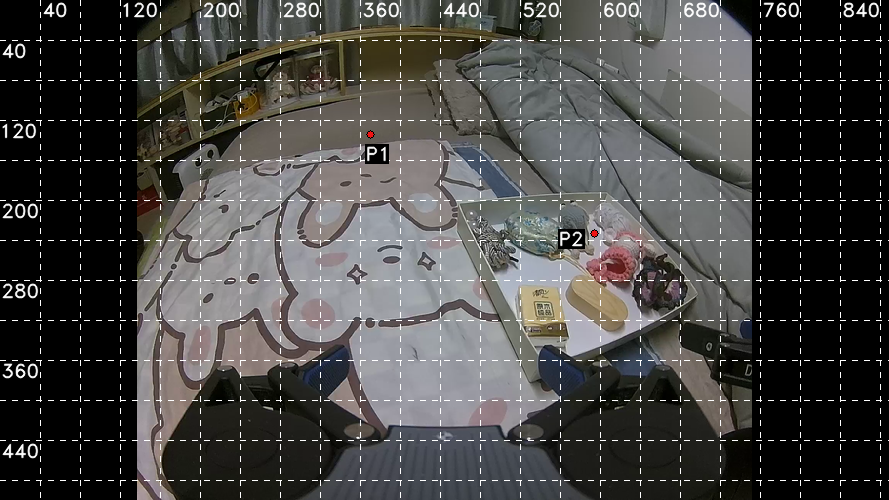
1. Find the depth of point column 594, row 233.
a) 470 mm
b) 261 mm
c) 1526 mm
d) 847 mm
a
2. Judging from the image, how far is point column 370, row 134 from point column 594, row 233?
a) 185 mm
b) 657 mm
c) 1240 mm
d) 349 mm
b
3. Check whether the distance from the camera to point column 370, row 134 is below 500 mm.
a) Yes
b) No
b
